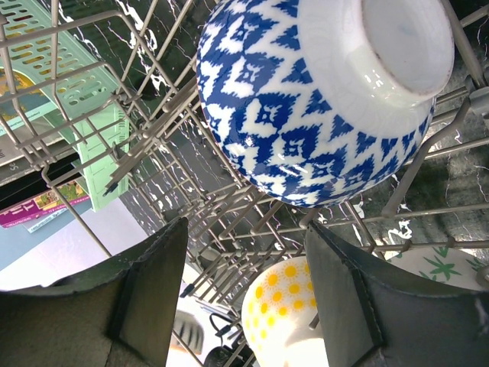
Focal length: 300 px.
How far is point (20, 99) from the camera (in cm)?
38.6
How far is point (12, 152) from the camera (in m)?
0.43
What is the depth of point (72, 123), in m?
0.37
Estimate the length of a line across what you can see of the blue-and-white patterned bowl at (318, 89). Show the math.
True size ~ 9.4 cm
Edges: (202, 103), (433, 103)
Size in the image = 433 - 202 = 231 px
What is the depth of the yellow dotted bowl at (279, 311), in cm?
21.8
